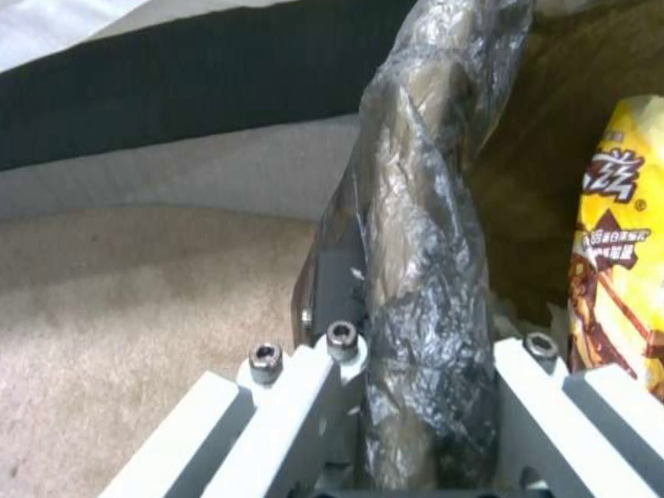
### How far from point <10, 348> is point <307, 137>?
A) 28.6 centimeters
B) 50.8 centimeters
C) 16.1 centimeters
B

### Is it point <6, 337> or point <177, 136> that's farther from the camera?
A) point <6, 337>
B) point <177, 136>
A

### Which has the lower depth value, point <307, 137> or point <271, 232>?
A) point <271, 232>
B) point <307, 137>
B

